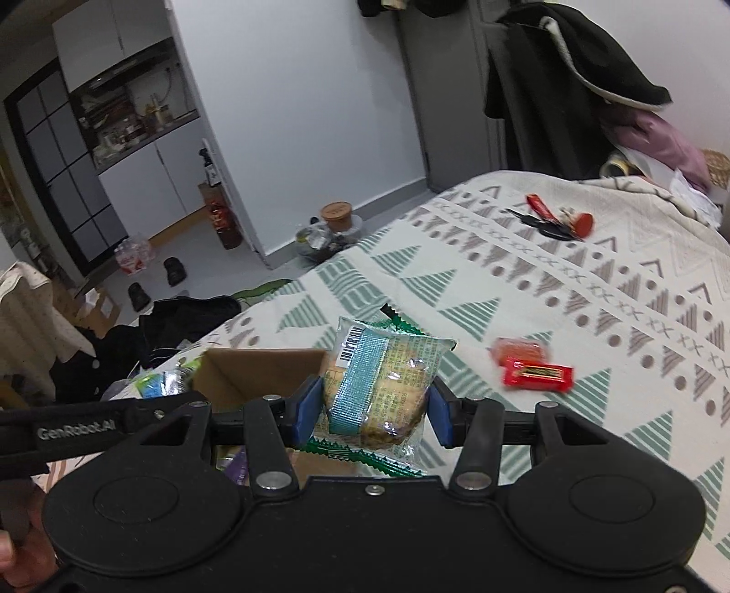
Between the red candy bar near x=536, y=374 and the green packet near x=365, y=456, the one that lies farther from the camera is the red candy bar.
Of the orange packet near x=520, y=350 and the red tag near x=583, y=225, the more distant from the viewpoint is the red tag.
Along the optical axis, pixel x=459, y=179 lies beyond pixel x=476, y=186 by 0.918 m.
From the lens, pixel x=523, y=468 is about 0.241 m away.
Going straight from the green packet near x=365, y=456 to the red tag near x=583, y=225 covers 0.483 m.
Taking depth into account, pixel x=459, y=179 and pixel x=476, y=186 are 1.009 m apart.
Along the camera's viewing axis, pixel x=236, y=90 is 1.061 m out.
